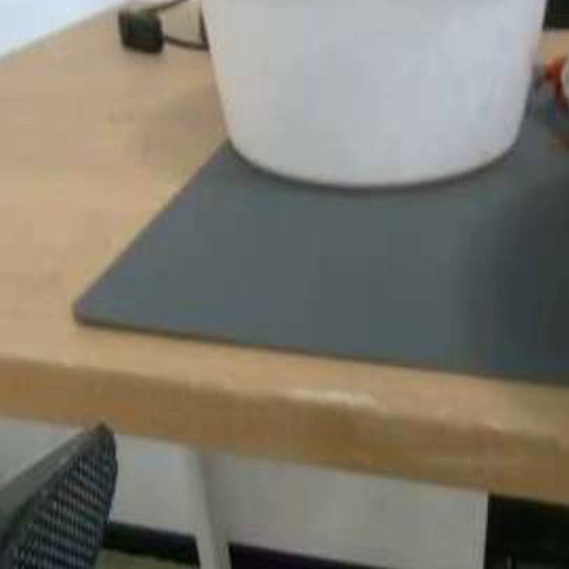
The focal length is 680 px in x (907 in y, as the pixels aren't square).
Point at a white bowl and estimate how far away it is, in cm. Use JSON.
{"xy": [370, 31], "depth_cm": 32.3}
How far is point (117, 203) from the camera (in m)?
0.370
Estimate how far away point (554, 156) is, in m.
0.397
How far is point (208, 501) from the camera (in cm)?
110.7
